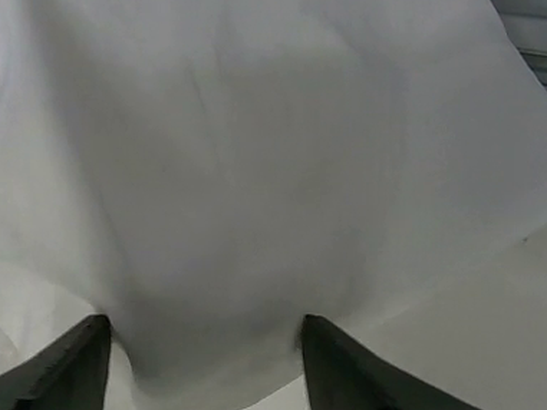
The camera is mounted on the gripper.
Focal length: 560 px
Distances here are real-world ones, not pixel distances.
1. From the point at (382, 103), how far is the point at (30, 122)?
around 8.9 centimeters
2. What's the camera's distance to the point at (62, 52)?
around 13.1 centimeters
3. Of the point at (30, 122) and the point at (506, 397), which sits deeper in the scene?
the point at (506, 397)
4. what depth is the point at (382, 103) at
around 15.4 centimeters
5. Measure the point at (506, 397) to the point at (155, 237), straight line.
around 12.1 centimeters
